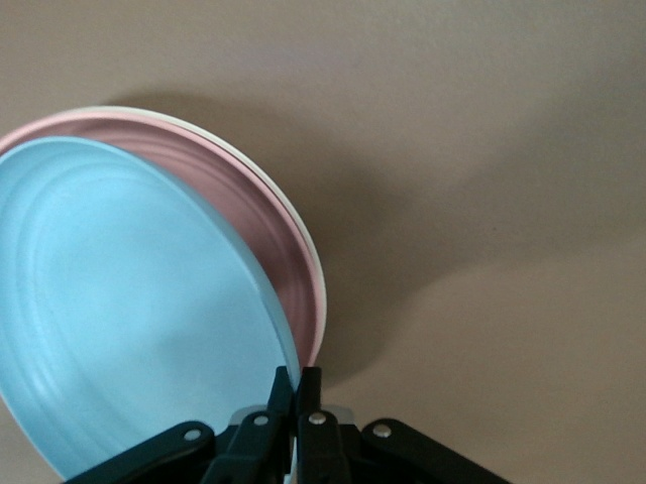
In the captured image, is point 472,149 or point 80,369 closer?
point 472,149

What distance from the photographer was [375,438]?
105 mm

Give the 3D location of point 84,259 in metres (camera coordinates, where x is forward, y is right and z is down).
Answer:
(0.186, -0.116, 0.008)

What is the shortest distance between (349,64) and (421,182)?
66 mm

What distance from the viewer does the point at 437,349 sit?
230 millimetres

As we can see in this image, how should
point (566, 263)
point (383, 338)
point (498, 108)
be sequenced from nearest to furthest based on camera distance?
point (498, 108) < point (566, 263) < point (383, 338)

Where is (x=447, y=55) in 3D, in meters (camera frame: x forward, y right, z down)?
(0.173, 0.055, -0.084)

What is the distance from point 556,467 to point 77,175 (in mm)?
322

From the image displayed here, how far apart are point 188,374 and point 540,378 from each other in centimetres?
20.0

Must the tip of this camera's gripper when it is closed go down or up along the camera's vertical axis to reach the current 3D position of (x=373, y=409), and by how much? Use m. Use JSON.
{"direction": "down", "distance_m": 0.047}

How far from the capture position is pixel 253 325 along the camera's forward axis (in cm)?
17.4

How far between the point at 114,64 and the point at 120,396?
6.77 inches

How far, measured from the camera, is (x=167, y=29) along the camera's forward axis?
18.1cm

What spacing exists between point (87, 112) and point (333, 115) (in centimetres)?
11.0

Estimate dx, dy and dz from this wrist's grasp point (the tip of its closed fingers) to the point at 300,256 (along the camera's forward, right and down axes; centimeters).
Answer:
(2.0, -0.1, -5.4)

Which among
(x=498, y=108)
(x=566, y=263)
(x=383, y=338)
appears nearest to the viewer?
(x=498, y=108)

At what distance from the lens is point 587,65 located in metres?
0.169

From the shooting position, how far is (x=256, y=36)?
0.179m

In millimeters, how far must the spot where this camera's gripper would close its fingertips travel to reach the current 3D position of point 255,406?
38

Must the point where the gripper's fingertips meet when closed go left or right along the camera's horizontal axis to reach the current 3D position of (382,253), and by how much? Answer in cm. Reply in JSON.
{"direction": "right", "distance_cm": 4.1}

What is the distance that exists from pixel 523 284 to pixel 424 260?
55 mm

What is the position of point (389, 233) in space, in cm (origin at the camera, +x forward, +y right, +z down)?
(20.7, 3.4, -0.5)

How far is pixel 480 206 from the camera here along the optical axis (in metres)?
0.196

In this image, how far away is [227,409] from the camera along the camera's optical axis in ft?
0.635

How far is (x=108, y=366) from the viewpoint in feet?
0.672

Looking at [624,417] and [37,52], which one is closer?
[37,52]
